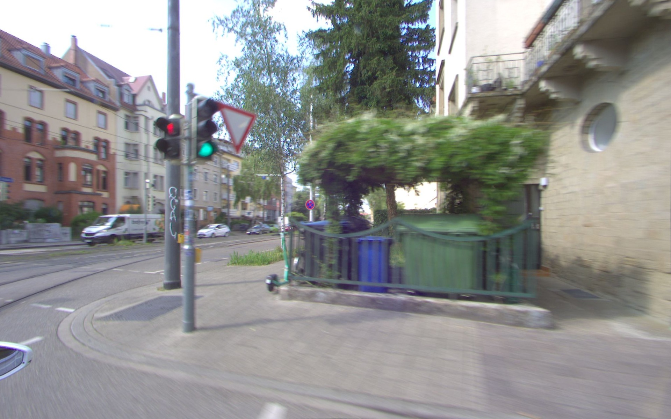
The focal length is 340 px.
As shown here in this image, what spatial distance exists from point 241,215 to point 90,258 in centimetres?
5919

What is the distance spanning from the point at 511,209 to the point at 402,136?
1922 millimetres

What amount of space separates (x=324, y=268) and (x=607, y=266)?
5280 millimetres

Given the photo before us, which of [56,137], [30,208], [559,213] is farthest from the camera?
[56,137]

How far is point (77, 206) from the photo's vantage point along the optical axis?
33.5m

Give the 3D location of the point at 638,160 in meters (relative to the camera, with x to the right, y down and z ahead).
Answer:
(4.90, -0.87, 5.55)

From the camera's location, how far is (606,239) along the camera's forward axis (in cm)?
646

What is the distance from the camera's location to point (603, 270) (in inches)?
256

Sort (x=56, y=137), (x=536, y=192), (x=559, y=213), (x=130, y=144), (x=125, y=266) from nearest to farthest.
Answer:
(x=559, y=213) < (x=536, y=192) < (x=125, y=266) < (x=56, y=137) < (x=130, y=144)

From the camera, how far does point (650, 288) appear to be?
17.4 ft

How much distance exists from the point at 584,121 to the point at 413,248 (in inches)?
196

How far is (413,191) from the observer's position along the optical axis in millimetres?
9048

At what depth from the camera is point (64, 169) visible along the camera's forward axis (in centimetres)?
3724

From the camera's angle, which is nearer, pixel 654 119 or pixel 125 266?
pixel 654 119

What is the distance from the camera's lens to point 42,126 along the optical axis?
3418 cm

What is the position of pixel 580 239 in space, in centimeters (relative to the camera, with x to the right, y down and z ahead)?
(527, 49, 738)

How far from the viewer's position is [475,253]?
5.18m

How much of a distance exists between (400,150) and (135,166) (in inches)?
1814

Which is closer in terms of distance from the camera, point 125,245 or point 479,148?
point 479,148

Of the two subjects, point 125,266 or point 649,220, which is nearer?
point 649,220

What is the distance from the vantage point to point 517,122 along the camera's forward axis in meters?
5.13

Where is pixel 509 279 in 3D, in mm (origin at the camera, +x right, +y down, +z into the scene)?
(2544, 903, 5033)

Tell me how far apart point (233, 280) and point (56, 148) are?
36.1m
